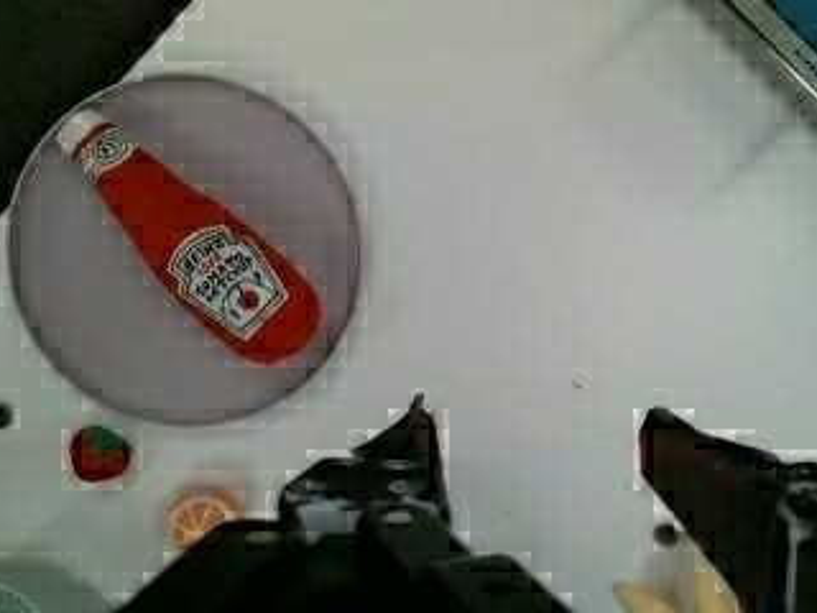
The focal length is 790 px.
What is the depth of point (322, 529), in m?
0.11
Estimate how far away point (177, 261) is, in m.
0.53
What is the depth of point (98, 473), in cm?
58.4
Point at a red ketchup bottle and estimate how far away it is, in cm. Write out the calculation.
Pixel: (233, 279)
Opposite edges: (65, 126), (302, 344)
Apparent span = √((302 − 65)² + (344 − 126)²) = 322 px
Actual span ≈ 22.0 cm
Depth = focal length × actual span / apparent span = 790 × 22.0 / 322 = 54.0 cm
